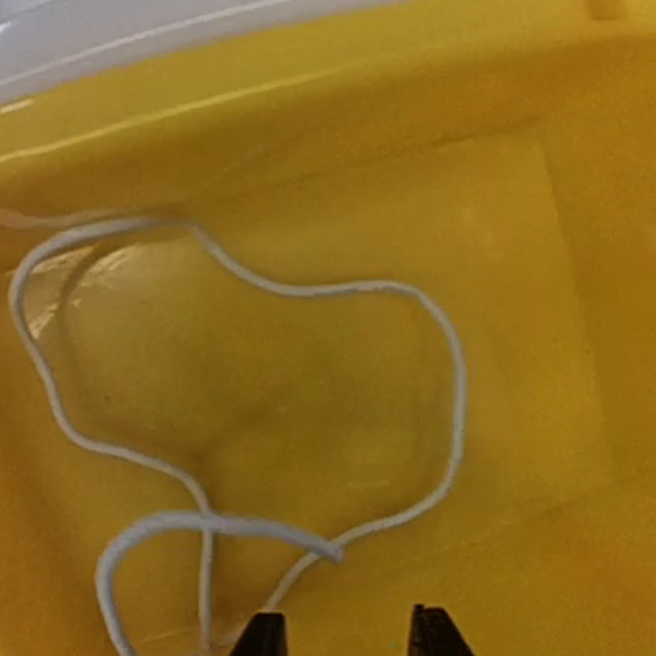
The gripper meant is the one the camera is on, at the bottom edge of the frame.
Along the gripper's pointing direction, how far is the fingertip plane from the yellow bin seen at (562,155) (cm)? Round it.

About 9 cm

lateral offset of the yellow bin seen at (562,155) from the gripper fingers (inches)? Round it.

2 in to the right

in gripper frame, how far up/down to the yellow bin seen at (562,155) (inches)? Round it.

2 in up

